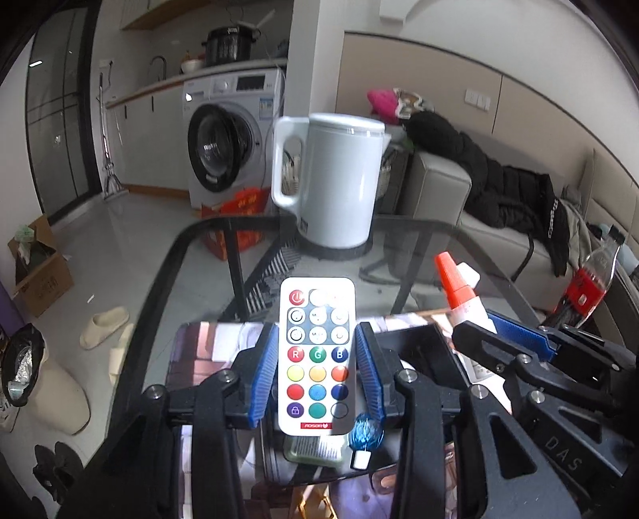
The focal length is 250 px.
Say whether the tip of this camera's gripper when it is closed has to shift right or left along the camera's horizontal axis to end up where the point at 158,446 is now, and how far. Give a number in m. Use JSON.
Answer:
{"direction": "left", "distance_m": 0.044}

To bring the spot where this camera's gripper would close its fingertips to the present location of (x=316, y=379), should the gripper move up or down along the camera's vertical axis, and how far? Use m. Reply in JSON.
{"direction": "down", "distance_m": 0.022}

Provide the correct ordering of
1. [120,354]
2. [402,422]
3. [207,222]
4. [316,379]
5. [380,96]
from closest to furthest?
[402,422] → [316,379] → [207,222] → [120,354] → [380,96]

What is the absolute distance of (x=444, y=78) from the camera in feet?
3.342

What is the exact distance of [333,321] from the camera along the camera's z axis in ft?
0.408

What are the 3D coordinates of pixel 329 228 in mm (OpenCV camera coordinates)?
(20, -65, 427)

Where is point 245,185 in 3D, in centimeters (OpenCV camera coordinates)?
(-37.9, -41.9, 119.6)

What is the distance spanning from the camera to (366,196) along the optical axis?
41.1 cm

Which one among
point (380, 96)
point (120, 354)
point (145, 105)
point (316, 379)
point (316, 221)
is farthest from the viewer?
point (145, 105)

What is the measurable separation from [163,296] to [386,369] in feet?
1.174

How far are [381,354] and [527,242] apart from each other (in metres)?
1.154

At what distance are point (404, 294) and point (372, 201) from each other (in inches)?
7.22

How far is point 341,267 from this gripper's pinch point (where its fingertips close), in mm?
276

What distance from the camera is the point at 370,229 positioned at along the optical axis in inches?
20.12

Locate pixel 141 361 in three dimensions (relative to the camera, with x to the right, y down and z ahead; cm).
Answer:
(-21.7, 11.8, 22.6)

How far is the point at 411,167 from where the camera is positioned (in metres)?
1.067

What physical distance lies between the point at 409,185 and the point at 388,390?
112.0 centimetres

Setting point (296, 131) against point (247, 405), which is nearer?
point (247, 405)

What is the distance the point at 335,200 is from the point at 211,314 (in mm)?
263

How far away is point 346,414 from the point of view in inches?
4.19

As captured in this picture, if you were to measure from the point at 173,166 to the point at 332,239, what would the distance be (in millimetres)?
1550

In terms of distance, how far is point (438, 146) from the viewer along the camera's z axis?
0.886 meters

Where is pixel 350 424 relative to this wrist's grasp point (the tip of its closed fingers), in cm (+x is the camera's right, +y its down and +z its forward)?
(1.7, 4.6, -2.6)

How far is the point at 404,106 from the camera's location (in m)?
1.036

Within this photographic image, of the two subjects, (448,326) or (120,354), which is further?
(120,354)

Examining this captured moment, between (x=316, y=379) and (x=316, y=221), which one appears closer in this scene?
(x=316, y=379)

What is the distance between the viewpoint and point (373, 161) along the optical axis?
37.1 centimetres
